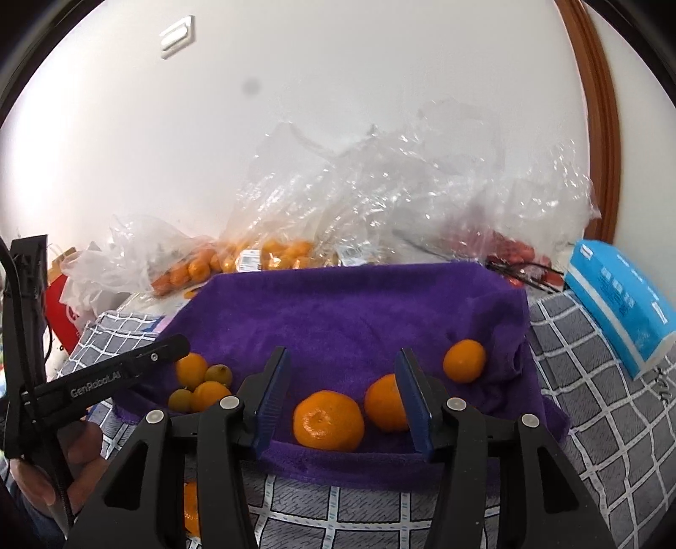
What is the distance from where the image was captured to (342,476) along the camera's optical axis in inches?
4.52

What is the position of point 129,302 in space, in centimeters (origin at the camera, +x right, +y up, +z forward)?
(-42.1, -2.9, 38.4)

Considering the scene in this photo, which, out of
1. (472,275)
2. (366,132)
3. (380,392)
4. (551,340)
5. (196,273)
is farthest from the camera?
(196,273)

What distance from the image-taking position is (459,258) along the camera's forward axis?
0.279m

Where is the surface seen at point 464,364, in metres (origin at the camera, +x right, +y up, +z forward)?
(0.084, -0.053, 0.162)

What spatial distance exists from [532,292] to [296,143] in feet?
1.093

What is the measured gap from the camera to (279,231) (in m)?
0.364

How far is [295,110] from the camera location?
338 millimetres

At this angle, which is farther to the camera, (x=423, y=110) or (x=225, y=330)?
(x=225, y=330)

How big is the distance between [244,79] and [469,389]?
1.693ft

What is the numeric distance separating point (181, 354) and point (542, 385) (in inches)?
10.96

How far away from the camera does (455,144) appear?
0.593 ft

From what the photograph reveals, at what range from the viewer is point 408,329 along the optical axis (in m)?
0.231

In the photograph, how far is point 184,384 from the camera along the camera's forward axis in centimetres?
17.9

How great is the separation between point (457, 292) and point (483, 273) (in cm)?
3.4

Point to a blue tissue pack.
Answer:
(617, 300)

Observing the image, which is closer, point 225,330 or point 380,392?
point 380,392

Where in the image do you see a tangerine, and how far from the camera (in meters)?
(329, 420), 0.130 meters

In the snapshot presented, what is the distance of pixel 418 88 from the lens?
0.299 metres
